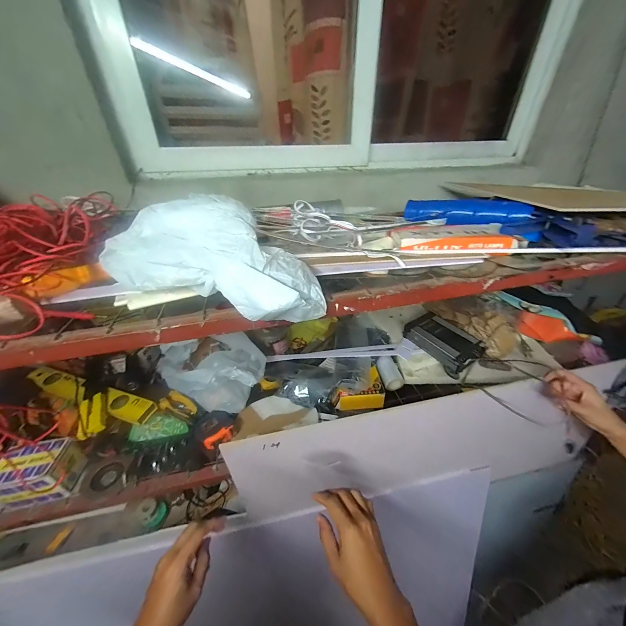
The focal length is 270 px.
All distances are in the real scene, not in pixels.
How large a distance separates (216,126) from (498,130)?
0.916 m

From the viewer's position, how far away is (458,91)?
2.740ft

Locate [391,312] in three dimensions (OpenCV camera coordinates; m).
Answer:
(0.265, -0.001, 0.894)

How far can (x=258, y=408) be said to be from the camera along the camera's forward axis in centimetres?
66.2

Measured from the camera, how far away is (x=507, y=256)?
44.3 centimetres

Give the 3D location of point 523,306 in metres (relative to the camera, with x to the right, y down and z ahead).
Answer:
(0.608, -0.019, 0.771)

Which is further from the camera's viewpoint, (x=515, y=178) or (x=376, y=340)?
(x=515, y=178)

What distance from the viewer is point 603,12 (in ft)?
2.179

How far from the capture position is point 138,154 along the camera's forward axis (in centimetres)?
65.4

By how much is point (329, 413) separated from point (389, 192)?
627 mm

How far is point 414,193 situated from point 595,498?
1.815 metres

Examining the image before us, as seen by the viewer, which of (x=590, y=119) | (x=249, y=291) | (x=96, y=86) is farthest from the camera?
(x=590, y=119)

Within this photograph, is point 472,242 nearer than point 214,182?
Yes

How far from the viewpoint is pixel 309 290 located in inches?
13.29

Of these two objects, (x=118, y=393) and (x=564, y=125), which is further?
(x=564, y=125)

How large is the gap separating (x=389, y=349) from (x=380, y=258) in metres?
0.397

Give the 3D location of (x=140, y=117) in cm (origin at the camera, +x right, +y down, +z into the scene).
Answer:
(-41.1, -46.6, 63.4)

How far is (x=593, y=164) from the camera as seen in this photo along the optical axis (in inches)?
38.57

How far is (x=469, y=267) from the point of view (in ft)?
1.387

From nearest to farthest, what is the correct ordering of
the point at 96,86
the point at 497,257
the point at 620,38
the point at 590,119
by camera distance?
the point at 497,257
the point at 96,86
the point at 620,38
the point at 590,119

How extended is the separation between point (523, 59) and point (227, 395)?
127.1 cm

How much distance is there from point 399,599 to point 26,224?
2.554ft

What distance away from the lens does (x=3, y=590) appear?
58.8 cm
